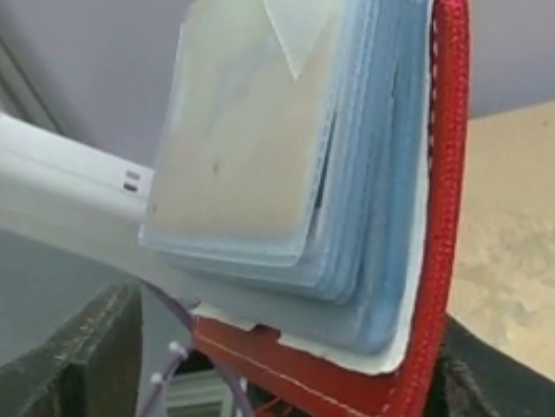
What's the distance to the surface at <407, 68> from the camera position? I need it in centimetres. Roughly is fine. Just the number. 11
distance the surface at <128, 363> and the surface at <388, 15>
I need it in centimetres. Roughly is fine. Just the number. 7
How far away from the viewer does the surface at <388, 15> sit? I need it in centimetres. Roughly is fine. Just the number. 11
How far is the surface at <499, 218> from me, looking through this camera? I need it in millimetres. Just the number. 644
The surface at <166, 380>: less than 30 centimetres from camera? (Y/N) N.
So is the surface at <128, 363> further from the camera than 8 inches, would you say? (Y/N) N.
